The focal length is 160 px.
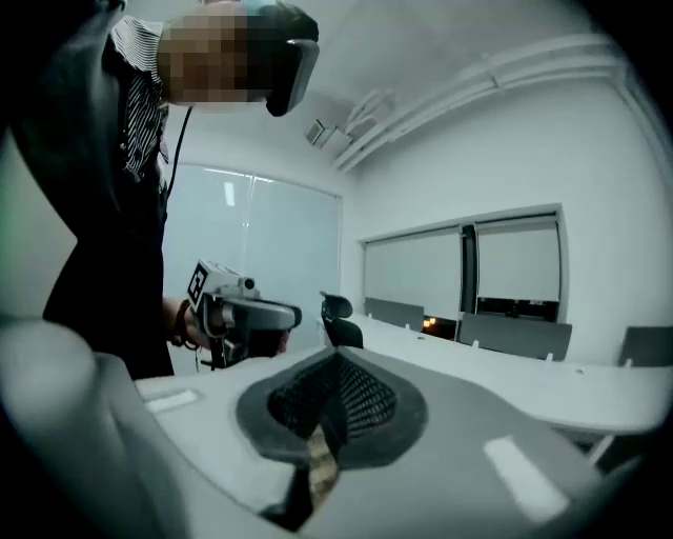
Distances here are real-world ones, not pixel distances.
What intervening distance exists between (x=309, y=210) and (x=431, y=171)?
1478mm

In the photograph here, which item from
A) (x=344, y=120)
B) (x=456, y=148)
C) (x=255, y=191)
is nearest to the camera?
(x=456, y=148)

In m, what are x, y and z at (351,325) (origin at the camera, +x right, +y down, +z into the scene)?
(0.101, 0.374, 0.985)

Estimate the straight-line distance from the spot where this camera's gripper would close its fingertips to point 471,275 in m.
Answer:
1.66

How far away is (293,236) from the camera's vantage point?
5.990 feet

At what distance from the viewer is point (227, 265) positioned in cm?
143.7

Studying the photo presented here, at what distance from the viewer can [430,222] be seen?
54.59 inches

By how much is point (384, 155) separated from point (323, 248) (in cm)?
160.3

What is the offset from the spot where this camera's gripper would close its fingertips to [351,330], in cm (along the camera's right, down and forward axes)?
(10.8, 34.8, 87.2)

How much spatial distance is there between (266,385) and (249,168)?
214.4cm

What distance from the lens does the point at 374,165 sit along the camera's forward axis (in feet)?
6.85

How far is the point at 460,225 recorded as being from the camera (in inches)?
49.22

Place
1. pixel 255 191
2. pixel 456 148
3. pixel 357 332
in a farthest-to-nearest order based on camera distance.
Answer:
pixel 255 191 > pixel 456 148 > pixel 357 332

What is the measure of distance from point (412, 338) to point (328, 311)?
2.648 feet

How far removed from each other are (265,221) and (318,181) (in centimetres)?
92.6

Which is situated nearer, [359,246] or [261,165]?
[261,165]

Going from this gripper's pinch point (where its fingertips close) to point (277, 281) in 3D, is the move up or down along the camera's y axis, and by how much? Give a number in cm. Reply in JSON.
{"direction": "down", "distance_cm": 10.2}

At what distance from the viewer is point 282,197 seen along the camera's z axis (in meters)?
1.75

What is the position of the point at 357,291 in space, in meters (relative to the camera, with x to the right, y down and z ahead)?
(0.308, 0.343, 2.300)

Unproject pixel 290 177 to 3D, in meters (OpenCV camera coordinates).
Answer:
(-0.571, -1.140, 1.807)

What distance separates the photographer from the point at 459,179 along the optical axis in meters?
1.13

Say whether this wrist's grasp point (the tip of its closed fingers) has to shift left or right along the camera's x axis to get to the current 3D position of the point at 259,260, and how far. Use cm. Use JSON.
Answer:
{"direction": "left", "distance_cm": 82.0}

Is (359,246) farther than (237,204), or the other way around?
(359,246)

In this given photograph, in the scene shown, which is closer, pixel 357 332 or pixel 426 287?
pixel 357 332

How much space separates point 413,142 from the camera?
4.976 feet

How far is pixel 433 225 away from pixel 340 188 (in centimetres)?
141.0

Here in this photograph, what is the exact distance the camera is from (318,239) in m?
2.00
